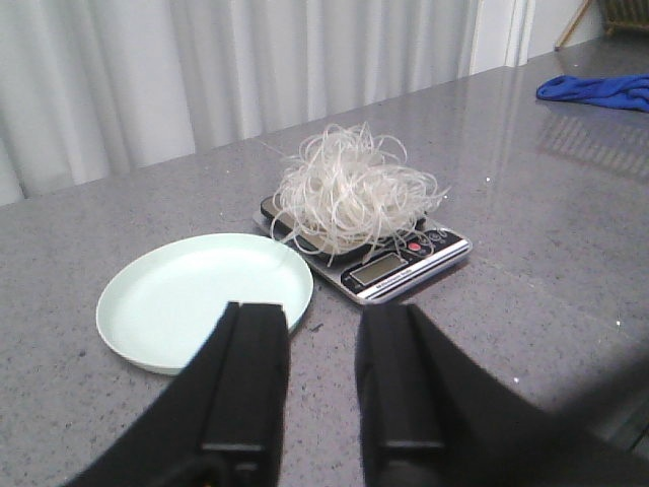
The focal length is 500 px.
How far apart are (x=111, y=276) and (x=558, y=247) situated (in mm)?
458

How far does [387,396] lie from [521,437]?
23mm

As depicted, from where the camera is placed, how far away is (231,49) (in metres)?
0.76

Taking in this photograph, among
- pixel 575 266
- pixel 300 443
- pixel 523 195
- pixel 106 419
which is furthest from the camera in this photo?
pixel 523 195

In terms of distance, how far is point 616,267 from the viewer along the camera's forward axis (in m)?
0.49

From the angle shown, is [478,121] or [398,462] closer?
[398,462]

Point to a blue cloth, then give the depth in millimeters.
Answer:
(598, 90), 921 millimeters

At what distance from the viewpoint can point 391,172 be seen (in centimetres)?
46.9

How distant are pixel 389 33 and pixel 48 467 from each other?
86.9 cm

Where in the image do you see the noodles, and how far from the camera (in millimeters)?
[350,194], 445 millimeters

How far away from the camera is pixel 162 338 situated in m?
0.41

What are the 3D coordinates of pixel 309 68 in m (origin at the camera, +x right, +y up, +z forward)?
(-0.027, 0.263, 0.858)

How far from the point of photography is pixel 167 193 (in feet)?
2.16

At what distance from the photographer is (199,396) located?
0.08m

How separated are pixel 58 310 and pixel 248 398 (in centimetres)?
44.3

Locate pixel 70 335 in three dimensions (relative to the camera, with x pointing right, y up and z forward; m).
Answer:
(-0.216, -0.097, 0.426)

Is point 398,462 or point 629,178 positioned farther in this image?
point 629,178

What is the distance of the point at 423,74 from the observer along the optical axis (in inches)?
40.98

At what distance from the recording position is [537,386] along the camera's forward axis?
36.5 centimetres
